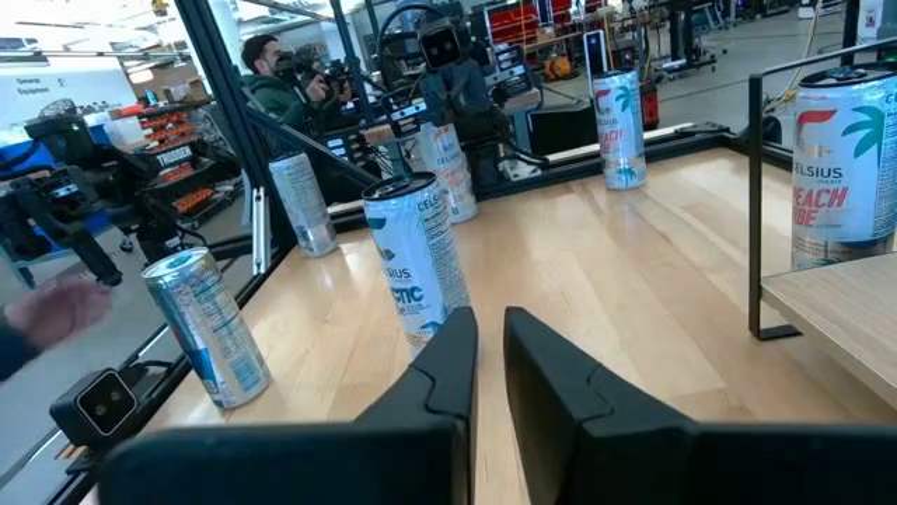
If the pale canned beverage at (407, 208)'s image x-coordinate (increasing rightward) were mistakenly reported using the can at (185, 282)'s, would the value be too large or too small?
too small
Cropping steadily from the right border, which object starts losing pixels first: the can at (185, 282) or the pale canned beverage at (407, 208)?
the pale canned beverage
